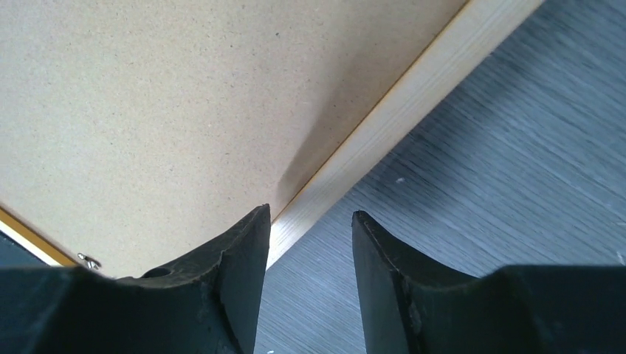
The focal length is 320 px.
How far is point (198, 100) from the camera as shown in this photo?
0.15 metres

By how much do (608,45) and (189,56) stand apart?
156 millimetres

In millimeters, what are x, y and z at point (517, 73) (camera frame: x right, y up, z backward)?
(72, 38, -113)

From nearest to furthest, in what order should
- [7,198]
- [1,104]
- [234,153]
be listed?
[234,153], [1,104], [7,198]

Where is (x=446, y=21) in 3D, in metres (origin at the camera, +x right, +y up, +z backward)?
(0.046, 0.055, -0.110)

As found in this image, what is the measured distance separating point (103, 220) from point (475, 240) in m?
0.24

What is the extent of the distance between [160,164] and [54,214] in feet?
0.44

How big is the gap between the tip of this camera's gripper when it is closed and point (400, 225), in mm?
48

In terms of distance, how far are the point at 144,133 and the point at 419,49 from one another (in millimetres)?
144

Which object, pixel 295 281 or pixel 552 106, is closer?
pixel 552 106

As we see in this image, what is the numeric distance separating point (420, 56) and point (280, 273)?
5.99 inches

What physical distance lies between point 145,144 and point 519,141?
182mm

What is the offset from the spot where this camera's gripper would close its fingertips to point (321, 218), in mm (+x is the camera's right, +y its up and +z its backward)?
(7, -5, -24)

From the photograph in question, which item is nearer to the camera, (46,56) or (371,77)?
(371,77)

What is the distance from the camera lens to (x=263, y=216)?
0.14 m

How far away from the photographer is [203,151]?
16.8 cm

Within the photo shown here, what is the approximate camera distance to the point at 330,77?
0.13 m

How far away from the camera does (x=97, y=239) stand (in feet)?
0.80

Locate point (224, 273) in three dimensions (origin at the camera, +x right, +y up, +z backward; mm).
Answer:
(-22, -23, -78)

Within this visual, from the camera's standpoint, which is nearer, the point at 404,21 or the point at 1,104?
the point at 404,21

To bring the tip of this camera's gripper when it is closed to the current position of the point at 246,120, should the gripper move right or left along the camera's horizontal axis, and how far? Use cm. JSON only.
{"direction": "left", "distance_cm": 2.9}

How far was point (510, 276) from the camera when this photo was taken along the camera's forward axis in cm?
3.5

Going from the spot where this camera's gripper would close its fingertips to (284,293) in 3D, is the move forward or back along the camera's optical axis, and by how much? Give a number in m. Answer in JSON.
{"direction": "forward", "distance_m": 0.066}

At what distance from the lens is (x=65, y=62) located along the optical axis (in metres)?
0.16

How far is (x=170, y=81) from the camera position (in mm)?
150

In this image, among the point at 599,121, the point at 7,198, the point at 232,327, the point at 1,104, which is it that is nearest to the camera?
the point at 232,327

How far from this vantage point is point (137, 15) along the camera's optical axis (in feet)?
0.45
